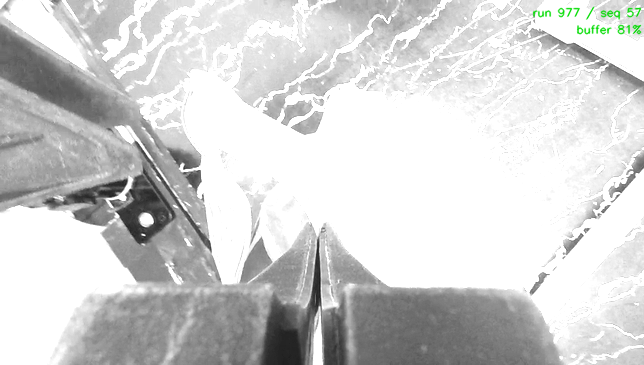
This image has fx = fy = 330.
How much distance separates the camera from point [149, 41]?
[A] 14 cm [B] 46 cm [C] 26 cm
[B]
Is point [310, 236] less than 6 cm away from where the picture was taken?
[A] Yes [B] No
[B]
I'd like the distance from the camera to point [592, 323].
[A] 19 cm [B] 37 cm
[B]
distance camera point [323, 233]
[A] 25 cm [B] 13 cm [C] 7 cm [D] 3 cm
[B]
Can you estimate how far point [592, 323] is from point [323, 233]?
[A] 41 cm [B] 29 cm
[A]
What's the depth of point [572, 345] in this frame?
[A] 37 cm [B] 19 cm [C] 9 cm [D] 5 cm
[A]
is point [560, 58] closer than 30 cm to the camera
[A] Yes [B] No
[B]
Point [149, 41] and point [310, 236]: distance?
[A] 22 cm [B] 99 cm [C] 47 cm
[C]
